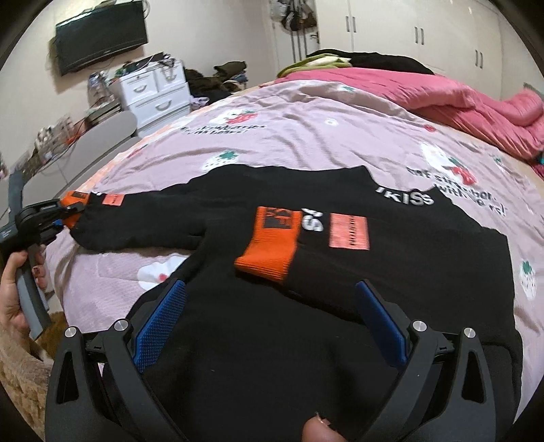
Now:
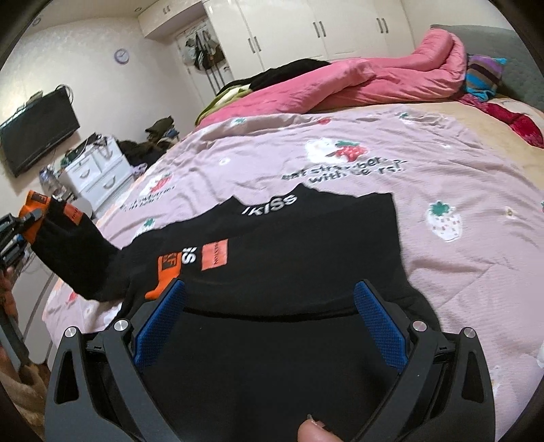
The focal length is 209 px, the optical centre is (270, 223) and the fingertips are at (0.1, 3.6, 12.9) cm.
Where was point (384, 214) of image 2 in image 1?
[503, 256]
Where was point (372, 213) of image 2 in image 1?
[495, 250]
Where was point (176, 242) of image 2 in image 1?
[285, 195]
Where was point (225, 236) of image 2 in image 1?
[359, 213]
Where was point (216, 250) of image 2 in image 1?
[352, 226]
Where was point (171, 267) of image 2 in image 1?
[283, 228]
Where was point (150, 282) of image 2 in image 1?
[242, 239]
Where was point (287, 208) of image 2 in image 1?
[426, 209]
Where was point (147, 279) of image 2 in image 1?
[237, 232]
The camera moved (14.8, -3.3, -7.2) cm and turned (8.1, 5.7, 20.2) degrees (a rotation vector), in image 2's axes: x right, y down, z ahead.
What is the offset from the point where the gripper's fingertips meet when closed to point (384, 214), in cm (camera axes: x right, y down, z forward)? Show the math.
Match in image 1: (503, 256)
Lens distortion: too large to triangulate
Depth by eye ≈ 23.9 cm
Right of the camera ≈ 14.5 cm
Down from the camera ≈ -1.1 cm
From the fingertips = (right, down, depth) - fingertips = (14.5, -1.1, 23.9) - (0.1, 3.6, 12.9) = (14.4, -4.7, 11.0) cm
Between the fingers? no
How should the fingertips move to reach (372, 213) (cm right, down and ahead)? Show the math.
Match in image 1: (495, 250)
Lens distortion: too large to triangulate
Depth by eye ≈ 24.7 cm
Right of the camera ≈ 13.2 cm
Down from the camera ≈ -1.4 cm
From the fingertips = (right, down, depth) - fingertips = (13.2, -1.4, 24.7) - (0.1, 3.6, 12.9) = (13.1, -5.0, 11.8) cm
Between the fingers? no
